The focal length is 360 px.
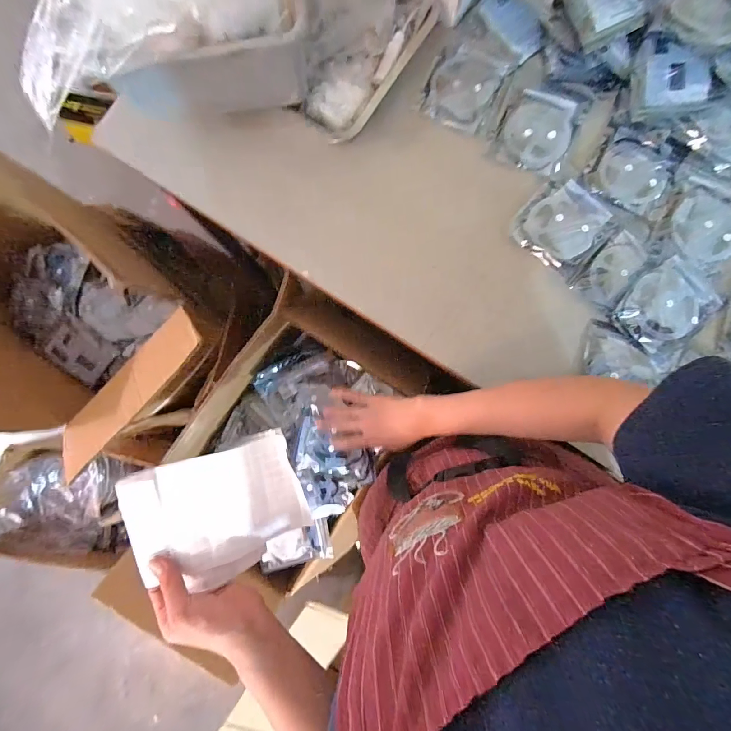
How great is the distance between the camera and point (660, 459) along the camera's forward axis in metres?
0.30

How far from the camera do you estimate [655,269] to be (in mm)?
523

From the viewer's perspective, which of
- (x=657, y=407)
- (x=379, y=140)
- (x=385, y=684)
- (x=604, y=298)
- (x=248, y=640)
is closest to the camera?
(x=385, y=684)

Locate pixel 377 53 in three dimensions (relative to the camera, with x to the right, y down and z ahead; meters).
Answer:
(0.018, -0.493, 0.573)

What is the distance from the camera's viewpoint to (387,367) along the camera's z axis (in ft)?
1.99

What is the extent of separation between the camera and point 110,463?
3.273 feet

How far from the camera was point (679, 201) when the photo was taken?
1.789ft

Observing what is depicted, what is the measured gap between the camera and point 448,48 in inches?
23.33

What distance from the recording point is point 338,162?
0.62 meters

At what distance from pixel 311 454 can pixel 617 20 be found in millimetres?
825

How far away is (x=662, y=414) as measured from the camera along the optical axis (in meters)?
0.30

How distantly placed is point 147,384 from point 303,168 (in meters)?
0.45

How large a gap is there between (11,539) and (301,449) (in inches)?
35.00

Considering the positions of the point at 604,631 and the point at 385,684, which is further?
the point at 385,684

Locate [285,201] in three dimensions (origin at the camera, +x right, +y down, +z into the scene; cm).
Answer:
(-14.8, -30.2, 66.7)

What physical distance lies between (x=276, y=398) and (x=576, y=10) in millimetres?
780

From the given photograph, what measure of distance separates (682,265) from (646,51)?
1.070 feet

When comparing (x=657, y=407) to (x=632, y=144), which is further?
(x=632, y=144)

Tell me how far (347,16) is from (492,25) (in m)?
0.24

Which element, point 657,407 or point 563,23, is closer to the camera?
point 657,407

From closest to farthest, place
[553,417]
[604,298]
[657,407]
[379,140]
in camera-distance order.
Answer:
[657,407], [553,417], [604,298], [379,140]

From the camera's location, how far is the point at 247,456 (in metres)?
0.41

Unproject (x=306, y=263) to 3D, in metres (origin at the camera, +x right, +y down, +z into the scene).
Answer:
(-0.118, -0.203, 0.719)
